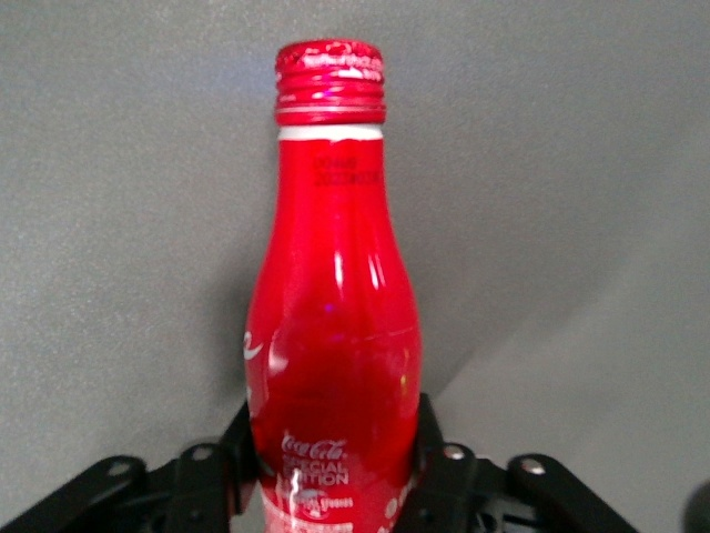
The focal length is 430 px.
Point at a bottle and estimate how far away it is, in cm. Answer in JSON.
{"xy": [334, 339], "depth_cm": 10.3}
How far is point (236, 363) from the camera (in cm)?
14.7
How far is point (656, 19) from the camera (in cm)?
14.6
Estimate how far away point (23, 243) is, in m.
0.124
